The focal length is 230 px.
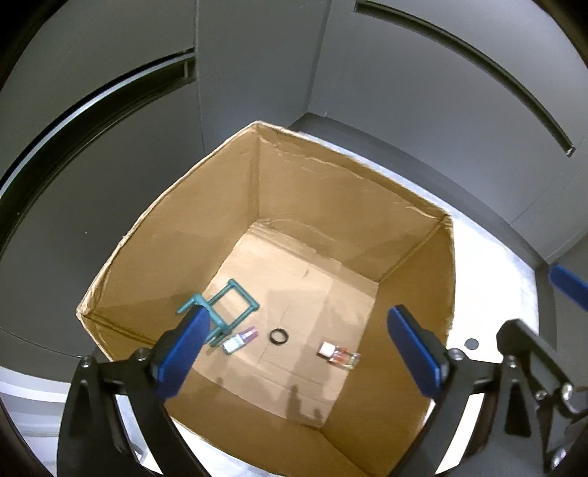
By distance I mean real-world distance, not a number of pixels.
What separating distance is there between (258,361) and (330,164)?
291 mm

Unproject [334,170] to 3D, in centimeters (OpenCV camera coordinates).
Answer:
(4.7, -8.8, 26.7)

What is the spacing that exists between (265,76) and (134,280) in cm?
33.8

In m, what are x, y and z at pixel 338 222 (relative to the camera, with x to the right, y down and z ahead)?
(0.063, -0.029, 0.338)

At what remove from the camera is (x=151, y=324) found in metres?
0.22

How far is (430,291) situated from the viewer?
203mm

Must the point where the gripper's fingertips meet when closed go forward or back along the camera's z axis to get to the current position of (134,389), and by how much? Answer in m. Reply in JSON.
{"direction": "back", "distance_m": 0.085}

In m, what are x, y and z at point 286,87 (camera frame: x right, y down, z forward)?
(-0.020, -0.304, 0.366)

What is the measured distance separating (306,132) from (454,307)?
62.2cm

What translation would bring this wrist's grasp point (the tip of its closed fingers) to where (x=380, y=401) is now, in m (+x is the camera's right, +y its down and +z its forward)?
(0.087, 0.131, 0.047)

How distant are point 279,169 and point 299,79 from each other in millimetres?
260

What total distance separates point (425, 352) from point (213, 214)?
264mm

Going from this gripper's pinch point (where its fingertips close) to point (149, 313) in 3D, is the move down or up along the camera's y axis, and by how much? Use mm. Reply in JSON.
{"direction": "down", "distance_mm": 47}

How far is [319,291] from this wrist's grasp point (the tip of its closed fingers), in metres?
0.24

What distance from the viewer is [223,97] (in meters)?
0.24

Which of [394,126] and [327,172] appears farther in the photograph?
[394,126]

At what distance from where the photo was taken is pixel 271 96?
0.34 m

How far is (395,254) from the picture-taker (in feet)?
1.05

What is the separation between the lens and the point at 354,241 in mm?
348

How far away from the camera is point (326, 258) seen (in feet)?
1.31

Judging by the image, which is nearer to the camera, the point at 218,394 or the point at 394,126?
the point at 218,394

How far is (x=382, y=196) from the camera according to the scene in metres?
0.26

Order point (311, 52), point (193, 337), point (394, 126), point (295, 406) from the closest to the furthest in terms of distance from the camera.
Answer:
1. point (193, 337)
2. point (295, 406)
3. point (311, 52)
4. point (394, 126)

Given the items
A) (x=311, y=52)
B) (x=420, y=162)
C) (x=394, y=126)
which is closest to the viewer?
(x=311, y=52)

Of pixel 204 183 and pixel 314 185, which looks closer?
pixel 204 183

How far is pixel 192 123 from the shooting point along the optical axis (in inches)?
8.43

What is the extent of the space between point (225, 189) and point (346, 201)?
15.9 cm
